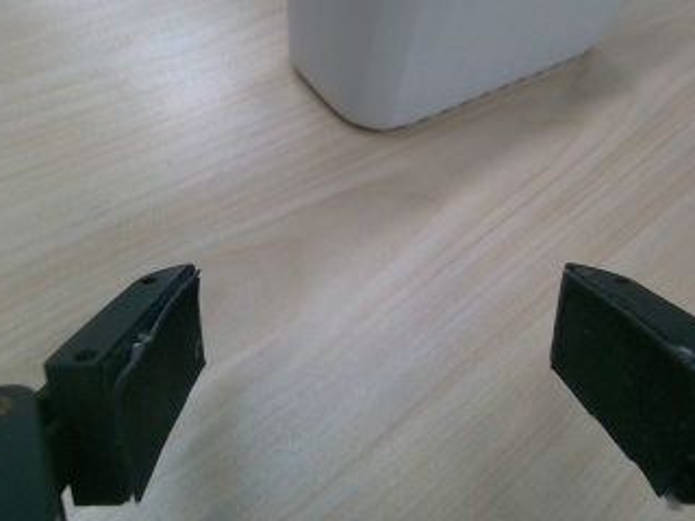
What depth would a depth sensor at the camera report for pixel (111, 294)?
13.6 centimetres.
Compute the depth of pixel (209, 124) in camera coordinates.
17.7 centimetres.
How far is pixel (546, 77) from where the picture was taken?
21.5 centimetres.
How far back from the lens is pixel (181, 187)?
16.0 centimetres.
